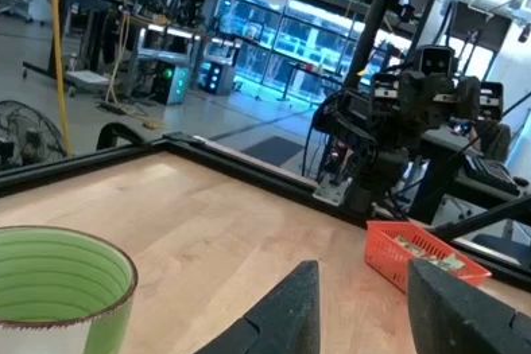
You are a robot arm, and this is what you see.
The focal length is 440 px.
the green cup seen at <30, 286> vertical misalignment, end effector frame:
down: 7.3 cm
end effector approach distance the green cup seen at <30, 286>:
11.2 cm
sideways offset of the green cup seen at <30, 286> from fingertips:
left: 17.2 cm
